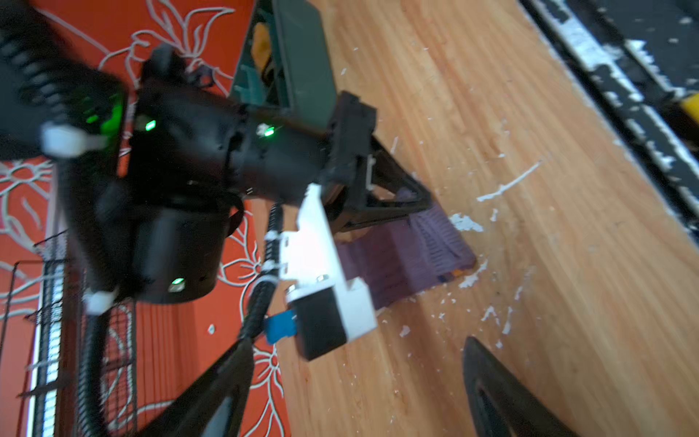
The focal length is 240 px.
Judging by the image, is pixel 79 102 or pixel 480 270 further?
pixel 480 270

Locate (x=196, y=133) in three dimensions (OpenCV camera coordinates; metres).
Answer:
(-0.091, -0.041, 0.140)

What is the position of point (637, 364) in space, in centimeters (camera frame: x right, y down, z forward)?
(16.6, 8.5, 14.4)

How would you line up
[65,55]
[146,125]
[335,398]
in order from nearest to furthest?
[65,55] → [146,125] → [335,398]

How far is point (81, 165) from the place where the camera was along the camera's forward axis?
106mm

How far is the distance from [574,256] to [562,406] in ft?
0.331

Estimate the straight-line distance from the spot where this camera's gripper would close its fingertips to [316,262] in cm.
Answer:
6.3

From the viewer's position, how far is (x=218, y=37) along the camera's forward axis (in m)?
0.604

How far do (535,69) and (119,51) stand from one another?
81.6cm

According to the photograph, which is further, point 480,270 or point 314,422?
point 314,422

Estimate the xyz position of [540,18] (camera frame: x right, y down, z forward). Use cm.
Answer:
(13.1, -12.7, 17.3)

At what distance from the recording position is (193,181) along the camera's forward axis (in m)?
0.156

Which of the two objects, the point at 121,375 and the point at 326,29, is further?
the point at 121,375

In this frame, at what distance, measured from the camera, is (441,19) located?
0.230m

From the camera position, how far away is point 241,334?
131 mm

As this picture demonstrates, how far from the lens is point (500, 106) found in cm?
19.5

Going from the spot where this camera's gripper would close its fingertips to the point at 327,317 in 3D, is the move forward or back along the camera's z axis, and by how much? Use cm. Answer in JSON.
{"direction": "forward", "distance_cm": 4.3}

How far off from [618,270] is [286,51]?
1.224ft

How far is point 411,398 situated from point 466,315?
130mm

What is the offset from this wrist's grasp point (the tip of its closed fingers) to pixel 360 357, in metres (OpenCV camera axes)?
(0.008, 0.146, 0.258)

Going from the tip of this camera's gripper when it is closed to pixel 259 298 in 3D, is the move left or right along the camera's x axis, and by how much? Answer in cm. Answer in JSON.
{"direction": "left", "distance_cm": 5.4}

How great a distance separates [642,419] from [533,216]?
122mm

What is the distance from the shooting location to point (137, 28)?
538 mm

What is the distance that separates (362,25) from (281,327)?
1.111 feet

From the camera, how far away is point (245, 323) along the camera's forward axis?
134 millimetres

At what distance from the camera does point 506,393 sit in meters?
0.067

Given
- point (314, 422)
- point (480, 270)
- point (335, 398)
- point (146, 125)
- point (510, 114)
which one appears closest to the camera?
point (146, 125)
